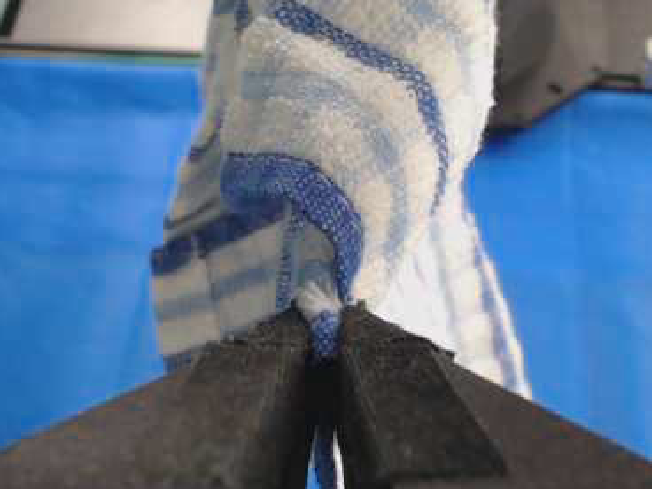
**Tell me if the point at 629,475 is beyond 6 cm from the camera.
[1] No
[2] Yes**
[2] Yes

**Tell me the distance from the camera to the point at 571,403.
[1] 65.9 cm
[2] 99.5 cm**
[1] 65.9 cm

**How far from the camera would you say the point at 78,208 is?
[1] 120.9 cm
[2] 76.7 cm
[3] 48.6 cm
[4] 30.9 cm**
[2] 76.7 cm

**Could you work out the distance between the point at 78,208 and the point at 629,475?
[1] 70.4 cm
[2] 45.0 cm**
[1] 70.4 cm

**is the point at 52,463 nearer to camera compared to the point at 15,434
[1] No
[2] Yes**
[2] Yes

**Which is the more distant of the point at 131,48 and the point at 521,488?
[1] the point at 521,488
[2] the point at 131,48**
[2] the point at 131,48

